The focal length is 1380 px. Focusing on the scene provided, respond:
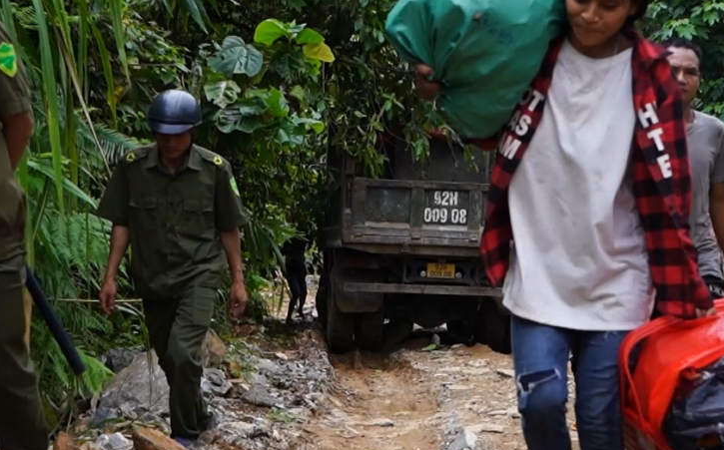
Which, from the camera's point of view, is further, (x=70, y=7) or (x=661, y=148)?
(x=70, y=7)

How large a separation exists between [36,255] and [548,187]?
8.68 feet

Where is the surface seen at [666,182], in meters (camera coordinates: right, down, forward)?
(0.79, -0.11, 3.60)

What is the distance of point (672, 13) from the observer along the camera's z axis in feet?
38.2

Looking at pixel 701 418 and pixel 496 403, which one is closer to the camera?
pixel 701 418

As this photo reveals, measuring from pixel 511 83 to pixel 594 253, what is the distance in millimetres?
504

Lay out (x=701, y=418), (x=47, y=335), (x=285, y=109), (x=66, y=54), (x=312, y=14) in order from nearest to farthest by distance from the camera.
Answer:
(x=701, y=418) < (x=66, y=54) < (x=47, y=335) < (x=285, y=109) < (x=312, y=14)

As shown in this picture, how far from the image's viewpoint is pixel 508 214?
3835mm

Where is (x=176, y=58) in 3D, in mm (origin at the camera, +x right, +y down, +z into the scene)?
(-1212, -1088, 8983)

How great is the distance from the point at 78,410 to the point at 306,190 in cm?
688

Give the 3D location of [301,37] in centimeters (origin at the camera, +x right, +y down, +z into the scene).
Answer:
(-42, -130, 957)

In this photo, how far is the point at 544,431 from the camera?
3746 millimetres

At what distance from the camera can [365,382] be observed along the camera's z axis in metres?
12.1

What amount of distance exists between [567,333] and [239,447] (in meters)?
3.62

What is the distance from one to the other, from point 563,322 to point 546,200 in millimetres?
328

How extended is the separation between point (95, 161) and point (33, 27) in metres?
0.93

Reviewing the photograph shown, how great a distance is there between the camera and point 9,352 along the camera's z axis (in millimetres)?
3937

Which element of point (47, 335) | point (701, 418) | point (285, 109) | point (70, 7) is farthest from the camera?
point (285, 109)

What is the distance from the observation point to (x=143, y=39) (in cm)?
877

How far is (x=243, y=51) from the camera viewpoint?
941 cm

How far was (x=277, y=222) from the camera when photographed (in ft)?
35.7

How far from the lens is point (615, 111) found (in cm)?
368

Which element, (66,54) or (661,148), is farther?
(66,54)
